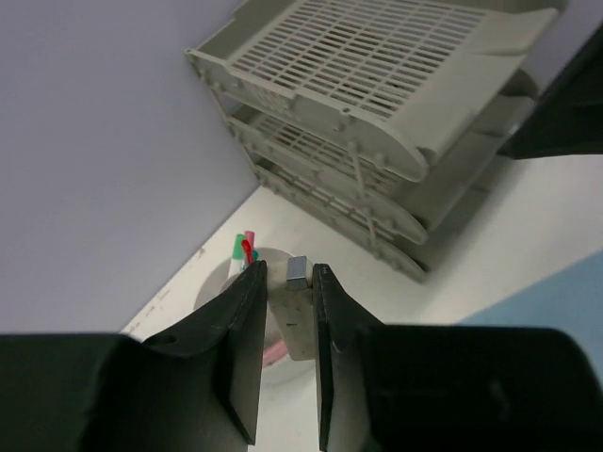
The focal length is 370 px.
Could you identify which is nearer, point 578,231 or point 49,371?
point 49,371

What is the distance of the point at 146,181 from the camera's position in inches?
18.66

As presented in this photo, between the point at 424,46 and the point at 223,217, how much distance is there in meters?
0.381

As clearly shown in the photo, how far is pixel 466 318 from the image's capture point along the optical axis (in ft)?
1.408

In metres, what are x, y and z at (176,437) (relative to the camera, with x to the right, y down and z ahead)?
(-0.020, 0.033, 0.057)

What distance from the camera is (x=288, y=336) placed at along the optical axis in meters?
0.162

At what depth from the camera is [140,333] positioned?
0.539 metres

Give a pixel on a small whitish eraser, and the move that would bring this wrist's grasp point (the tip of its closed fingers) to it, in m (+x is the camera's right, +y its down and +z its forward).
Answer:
(301, 315), offset (0.005, 0.019, 0.004)

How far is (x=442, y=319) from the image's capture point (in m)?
0.436

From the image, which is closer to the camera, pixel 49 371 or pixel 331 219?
pixel 49 371

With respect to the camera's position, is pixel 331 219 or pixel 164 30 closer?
pixel 164 30

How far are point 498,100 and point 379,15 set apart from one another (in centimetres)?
17.7

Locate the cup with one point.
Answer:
[215,285]

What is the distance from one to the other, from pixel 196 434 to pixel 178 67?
458 mm

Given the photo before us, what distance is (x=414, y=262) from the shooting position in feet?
1.447

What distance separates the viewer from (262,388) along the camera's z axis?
451 mm

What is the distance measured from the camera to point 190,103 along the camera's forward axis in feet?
1.546

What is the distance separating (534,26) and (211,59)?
0.322 metres

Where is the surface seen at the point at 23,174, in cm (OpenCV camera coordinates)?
(-28.6, -5.7, 37.0)
